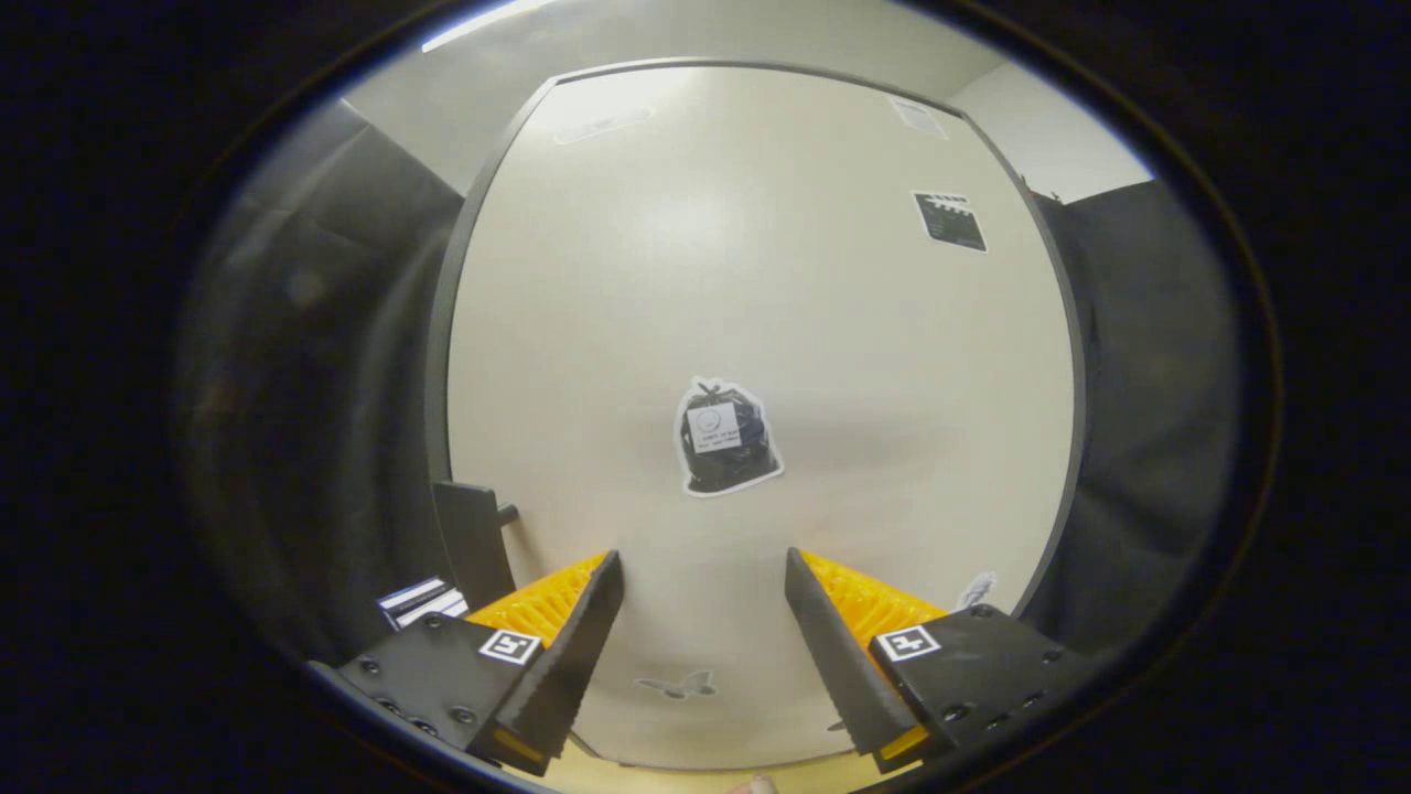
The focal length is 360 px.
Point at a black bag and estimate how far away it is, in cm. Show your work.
Pixel: (722, 467)
Edges: (683, 445), (762, 420)
Apparent span = √((762 - 683)² + (445 - 420)²) = 83 px
Physical span ≈ 3.7 cm
Depth = focal length × physical span / apparent span = 360 × 3.7 / 83 = 16.0 cm
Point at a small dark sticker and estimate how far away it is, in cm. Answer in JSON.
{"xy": [952, 227], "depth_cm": 15.6}
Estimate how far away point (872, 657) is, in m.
0.067
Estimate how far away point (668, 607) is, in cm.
15.6
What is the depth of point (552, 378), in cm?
16.3
